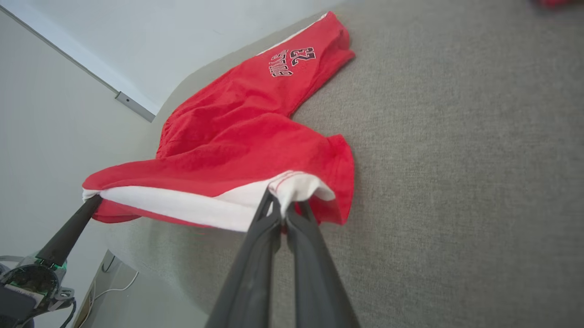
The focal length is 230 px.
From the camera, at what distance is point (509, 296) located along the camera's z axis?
0.085 m

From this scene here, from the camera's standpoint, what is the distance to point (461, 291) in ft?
0.310

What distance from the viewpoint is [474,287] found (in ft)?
0.303

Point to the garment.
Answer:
[237, 132]
